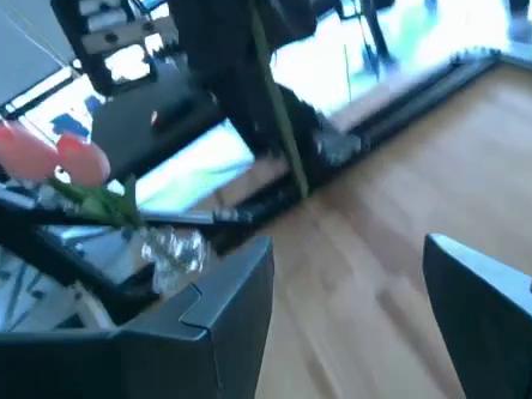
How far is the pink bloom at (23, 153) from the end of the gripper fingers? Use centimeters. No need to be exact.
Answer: 27 centimeters from the fingertips.
